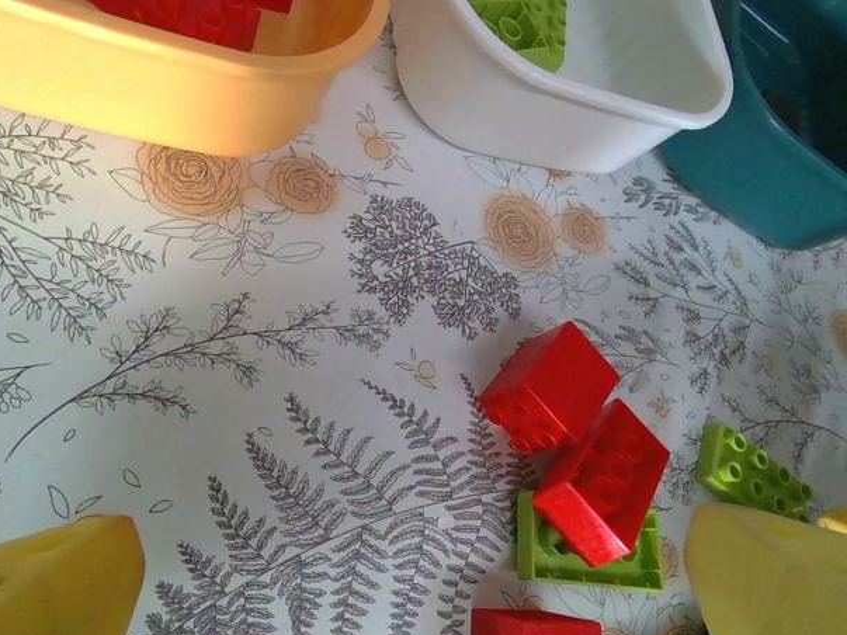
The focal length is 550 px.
> Would the gripper's fingertips pass the orange tray located at [55, 59] on a forward move of 9 inches?
yes
> Which horizontal direction in the frame leads the orange tray located at [55, 59] to the red two-by-two plastic brick located at [596, 492]?
right
> If the robot picked up the orange tray located at [55, 59], would it need to carry it left or right to reach the flower-printed table cover located at [239, 354]?
right
> Is the lime green lego located at [542, 555] out of reach for the gripper fingertips if they can only go 9 inches in a straight line?
no
